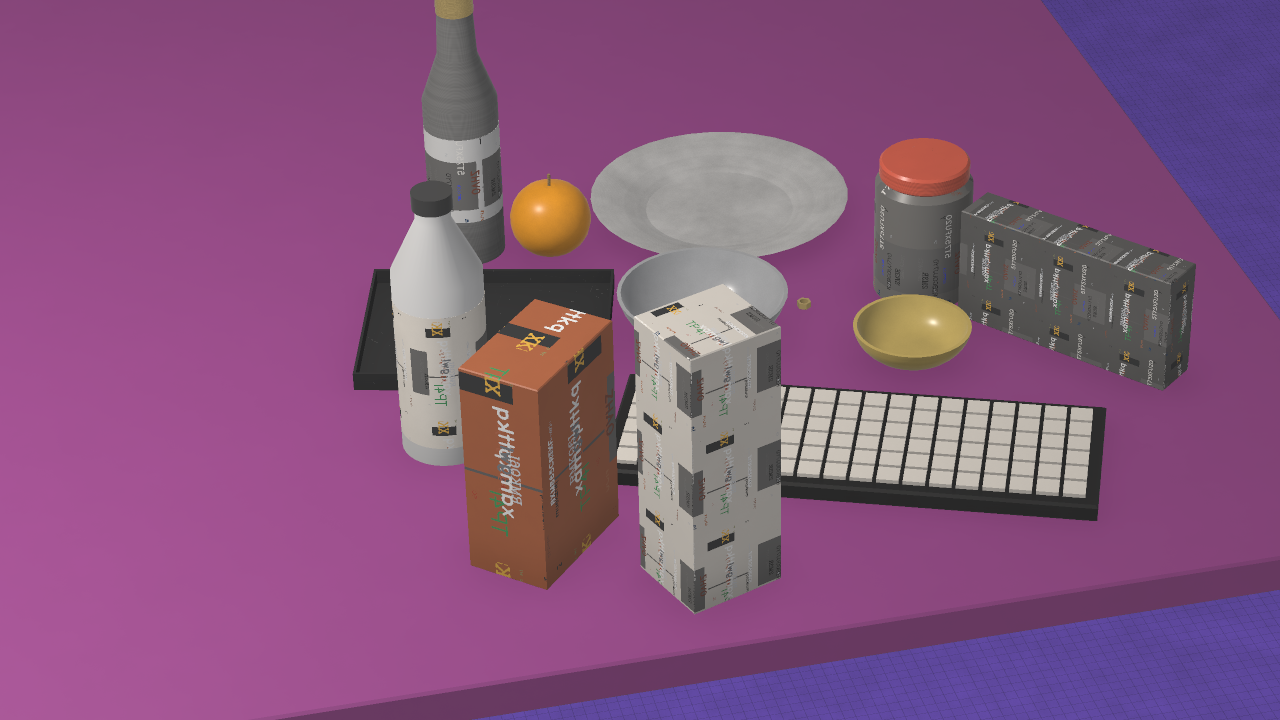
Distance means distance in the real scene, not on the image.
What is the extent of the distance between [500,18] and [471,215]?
1.450 feet

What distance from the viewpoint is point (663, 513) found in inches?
87.72

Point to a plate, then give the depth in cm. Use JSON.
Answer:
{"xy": [719, 194], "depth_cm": 271.4}

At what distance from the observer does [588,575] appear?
2.278 meters

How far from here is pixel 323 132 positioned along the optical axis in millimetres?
2829

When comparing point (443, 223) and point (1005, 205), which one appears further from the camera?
point (1005, 205)

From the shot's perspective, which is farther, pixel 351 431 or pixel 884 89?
pixel 884 89

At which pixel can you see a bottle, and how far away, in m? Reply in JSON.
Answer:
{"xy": [435, 324], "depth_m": 2.330}

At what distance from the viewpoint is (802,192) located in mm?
2706

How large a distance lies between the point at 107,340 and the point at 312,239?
21.0 cm

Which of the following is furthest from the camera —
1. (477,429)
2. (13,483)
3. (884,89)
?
(884,89)

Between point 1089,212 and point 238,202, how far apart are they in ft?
2.317

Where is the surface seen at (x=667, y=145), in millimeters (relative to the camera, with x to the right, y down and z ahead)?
(23, -181, 2762)

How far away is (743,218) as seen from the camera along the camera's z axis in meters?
2.680

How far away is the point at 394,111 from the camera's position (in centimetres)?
285.8

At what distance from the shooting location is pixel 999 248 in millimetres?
2495

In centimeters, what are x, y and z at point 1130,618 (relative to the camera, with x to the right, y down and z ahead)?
(55.5, 29.3, 369.8)

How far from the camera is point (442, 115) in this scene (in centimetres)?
256.3

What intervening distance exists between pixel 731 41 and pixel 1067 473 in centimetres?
75.2
